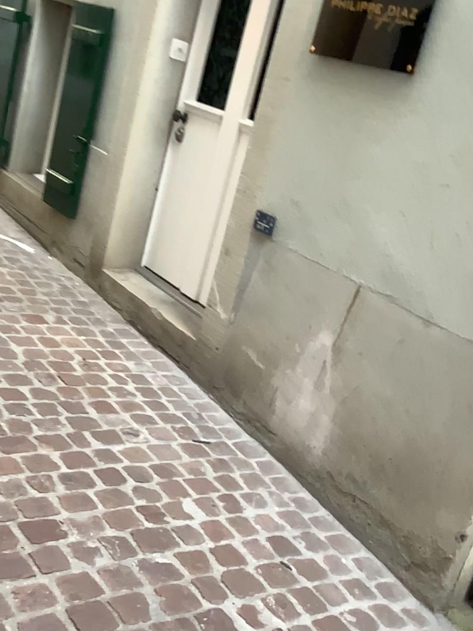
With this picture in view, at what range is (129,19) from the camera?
395cm

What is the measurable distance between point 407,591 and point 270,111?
1711mm

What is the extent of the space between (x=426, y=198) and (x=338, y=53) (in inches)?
24.5

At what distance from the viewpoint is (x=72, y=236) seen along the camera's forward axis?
428cm

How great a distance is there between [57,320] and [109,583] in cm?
175

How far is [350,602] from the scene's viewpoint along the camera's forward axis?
7.15 ft

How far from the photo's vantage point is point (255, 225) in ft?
9.97

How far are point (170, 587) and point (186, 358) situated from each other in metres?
1.43

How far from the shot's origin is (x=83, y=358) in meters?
3.24

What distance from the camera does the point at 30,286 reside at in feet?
12.7

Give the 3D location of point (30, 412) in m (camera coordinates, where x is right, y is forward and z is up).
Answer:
(-0.68, 2.69, -0.32)

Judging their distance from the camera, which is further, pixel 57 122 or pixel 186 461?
pixel 57 122

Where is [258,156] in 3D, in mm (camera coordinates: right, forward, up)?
(83, 2967, 576)

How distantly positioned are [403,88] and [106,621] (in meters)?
1.76

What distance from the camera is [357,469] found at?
254 cm

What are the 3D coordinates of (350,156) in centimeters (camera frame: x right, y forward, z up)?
(38, 268, 52)

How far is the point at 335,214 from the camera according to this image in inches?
107

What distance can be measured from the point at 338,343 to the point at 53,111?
2330 mm

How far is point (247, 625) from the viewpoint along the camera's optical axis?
1973 millimetres
